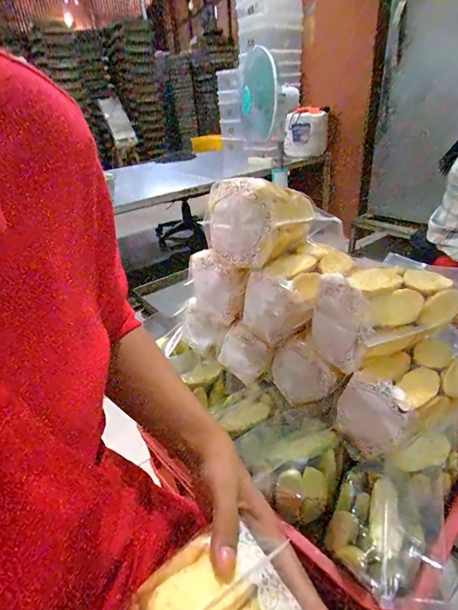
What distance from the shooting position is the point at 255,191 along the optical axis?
44.2 cm

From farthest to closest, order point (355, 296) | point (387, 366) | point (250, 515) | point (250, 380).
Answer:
point (250, 380), point (387, 366), point (355, 296), point (250, 515)

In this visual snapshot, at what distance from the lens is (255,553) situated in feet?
0.86

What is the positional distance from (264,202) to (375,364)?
0.25 metres

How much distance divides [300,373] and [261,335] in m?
0.08

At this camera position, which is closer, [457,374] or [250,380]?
[457,374]

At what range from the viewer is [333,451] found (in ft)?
1.58

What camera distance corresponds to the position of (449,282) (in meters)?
0.47

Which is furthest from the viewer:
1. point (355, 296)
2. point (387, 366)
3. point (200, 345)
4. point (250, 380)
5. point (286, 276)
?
point (200, 345)

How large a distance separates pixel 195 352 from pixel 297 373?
0.789 ft

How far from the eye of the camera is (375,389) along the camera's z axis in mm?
415

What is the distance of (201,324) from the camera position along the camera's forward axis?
25.04 inches

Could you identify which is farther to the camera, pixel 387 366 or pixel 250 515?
pixel 387 366

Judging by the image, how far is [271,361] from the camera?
0.54 meters

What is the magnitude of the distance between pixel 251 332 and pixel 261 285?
0.09 m

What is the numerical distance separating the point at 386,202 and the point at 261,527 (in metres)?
1.04

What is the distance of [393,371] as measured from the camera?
43.2 cm

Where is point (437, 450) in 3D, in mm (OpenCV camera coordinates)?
(293, 205, 489)

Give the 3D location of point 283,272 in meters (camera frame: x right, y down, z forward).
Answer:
(0.076, -0.045, 0.481)

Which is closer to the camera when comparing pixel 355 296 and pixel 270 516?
pixel 270 516

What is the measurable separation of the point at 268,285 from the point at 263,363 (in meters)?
0.14

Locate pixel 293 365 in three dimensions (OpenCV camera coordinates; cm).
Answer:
(9.6, 8.9, 51.4)

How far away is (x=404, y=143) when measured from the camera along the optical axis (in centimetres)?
72.4
